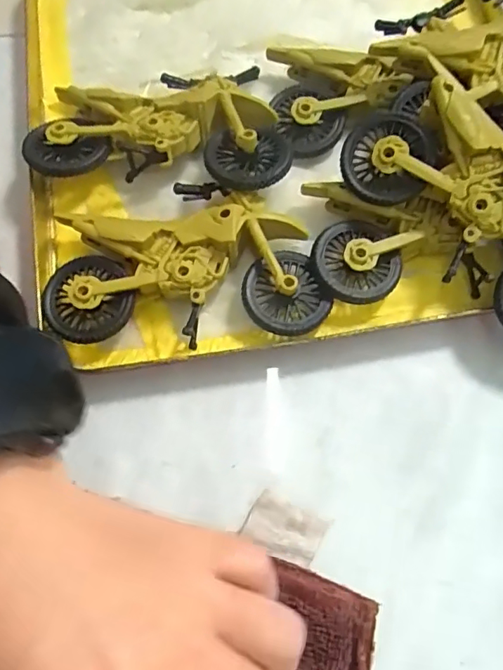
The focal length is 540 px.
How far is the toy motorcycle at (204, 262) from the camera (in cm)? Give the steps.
Edges: (43, 294), (309, 260)
True size ≈ 11.6 cm
Apparent size = √((309 - 43)² + (294 - 260)²) = 268 px
Depth = focal length · true size / apparent size = 540 · 11.6 / 268 = 23.4 cm
